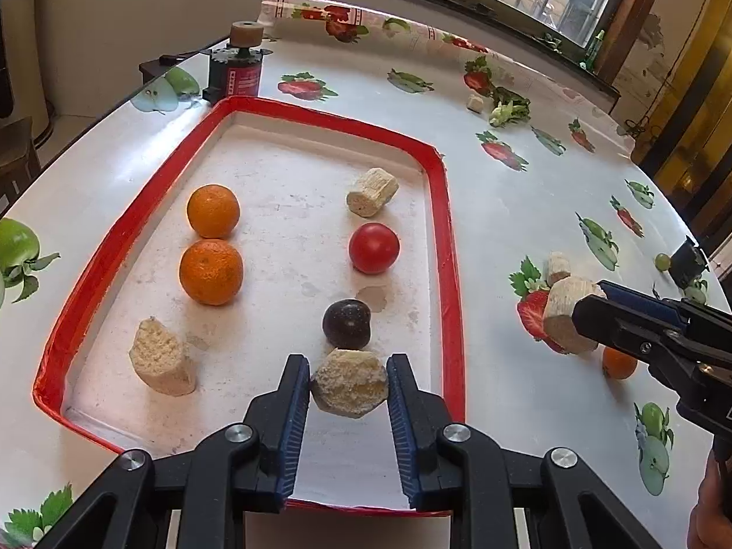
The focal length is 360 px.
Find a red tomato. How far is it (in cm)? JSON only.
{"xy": [375, 244], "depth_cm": 22.2}
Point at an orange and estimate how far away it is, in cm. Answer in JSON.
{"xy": [210, 265], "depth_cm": 17.7}
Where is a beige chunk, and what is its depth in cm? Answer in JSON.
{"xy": [161, 362], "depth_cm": 13.8}
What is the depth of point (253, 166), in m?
0.280
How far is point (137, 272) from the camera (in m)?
0.195
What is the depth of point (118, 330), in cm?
17.0
